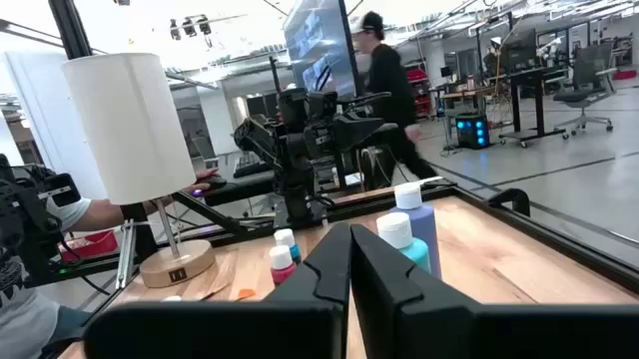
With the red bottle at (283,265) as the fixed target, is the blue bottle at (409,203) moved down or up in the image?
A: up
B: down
B
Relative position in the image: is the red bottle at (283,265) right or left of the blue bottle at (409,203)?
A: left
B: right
A
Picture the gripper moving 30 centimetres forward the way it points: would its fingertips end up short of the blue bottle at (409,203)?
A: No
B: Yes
A
